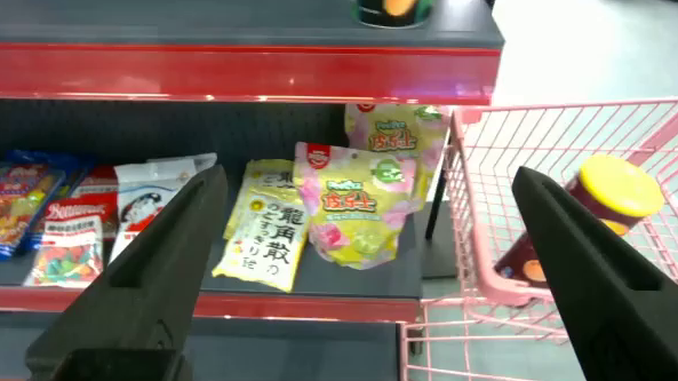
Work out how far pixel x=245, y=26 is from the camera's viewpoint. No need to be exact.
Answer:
28 centimetres
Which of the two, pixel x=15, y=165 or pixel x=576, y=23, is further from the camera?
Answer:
pixel x=576, y=23
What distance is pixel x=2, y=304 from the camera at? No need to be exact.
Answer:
62 centimetres
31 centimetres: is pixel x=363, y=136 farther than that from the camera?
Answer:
yes
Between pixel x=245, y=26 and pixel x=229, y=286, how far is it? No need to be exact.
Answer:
43 centimetres
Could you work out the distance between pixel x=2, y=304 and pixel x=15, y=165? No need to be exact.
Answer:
28 centimetres
